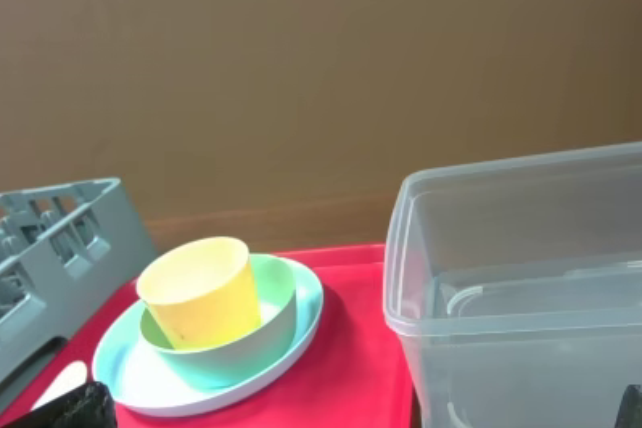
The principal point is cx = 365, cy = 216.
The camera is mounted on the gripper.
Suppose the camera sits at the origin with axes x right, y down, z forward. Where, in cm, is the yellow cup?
(-11.0, 4.4, 34.1)

